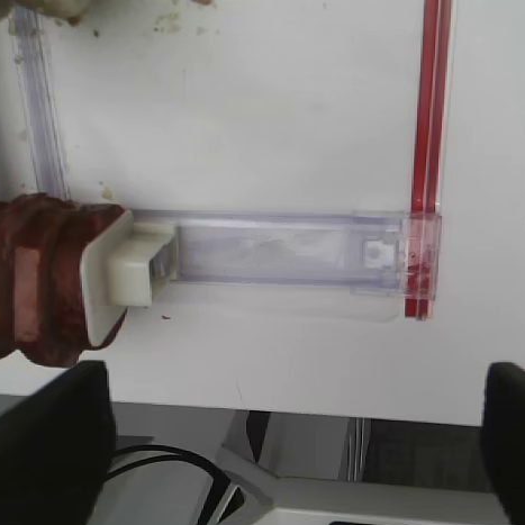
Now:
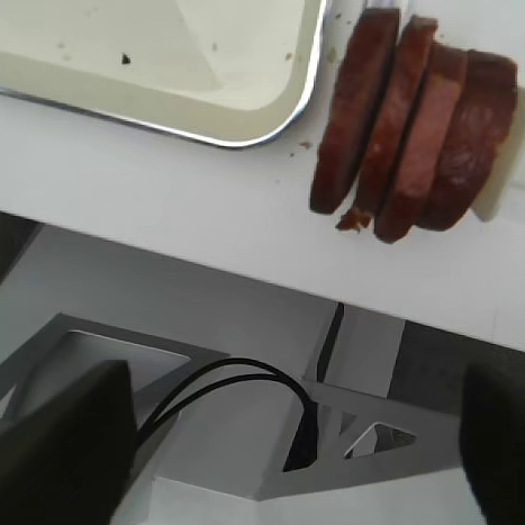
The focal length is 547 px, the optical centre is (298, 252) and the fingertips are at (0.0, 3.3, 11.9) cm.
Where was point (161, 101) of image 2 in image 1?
out of view
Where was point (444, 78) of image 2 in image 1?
[25, 248]
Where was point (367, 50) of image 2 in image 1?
out of view
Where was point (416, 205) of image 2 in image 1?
[38, 344]
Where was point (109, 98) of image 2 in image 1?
out of view
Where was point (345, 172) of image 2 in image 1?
out of view
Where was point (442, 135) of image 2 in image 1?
[35, 291]
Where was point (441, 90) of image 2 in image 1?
[25, 258]
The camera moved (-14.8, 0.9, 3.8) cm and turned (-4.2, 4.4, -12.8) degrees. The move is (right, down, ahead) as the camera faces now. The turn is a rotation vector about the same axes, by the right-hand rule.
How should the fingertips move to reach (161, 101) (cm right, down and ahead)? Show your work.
Same point in image 1: out of view, so can't triangulate
Depth by eye ≈ 21.2 cm
Right of the camera = (x - centre x) × depth / focal length = (161 - 298) × 21.2 / 547 = -5.3 cm
Down from the camera = (y - centre y) × depth / focal length = (101 - 252) × 21.2 / 547 = -5.9 cm
From the fingertips = (right, down, depth) - fingertips = (-5.3, -5.9, 21.2) - (0.0, 3.3, 11.9) = (-5.3, -9.2, 9.3) cm
Is that point where the fingertips would close? no
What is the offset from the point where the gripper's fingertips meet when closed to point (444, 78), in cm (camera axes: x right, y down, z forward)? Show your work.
Same point in image 1: (25, 248)
Lens distortion: small
Corrected for the turn = (25, 248) rotated by (4.2, -4.4, 12.8) degrees = (-19, 139)
Parallax in x = -19 - 444 = -463 px
Pixels from centre = -19 - 298 = -317 px
Depth = (focal length × move right - pixels from centre × move ahead) / parallax = (547 × (-14.8) - (-317) × 3.8) / (-463) = (-8095.6 - (-1204.6)) / (-463) = -6891 / (-463) = 14.9 cm
Right of the camera = (x - centre x) × depth / focal length = (444 - 298) × 14.9 / 547 = 4.0 cm
Down from the camera = (y - centre y) × depth / focal length = (78 - 252) × 14.9 / 547 = -4.7 cm
From the fingertips = (right, down, depth) - fingertips = (4.0, -4.7, 14.9) - (0.0, 3.3, 11.9) = (4.0, -8.0, 3.0) cm
Is that point where the fingertips would close? no
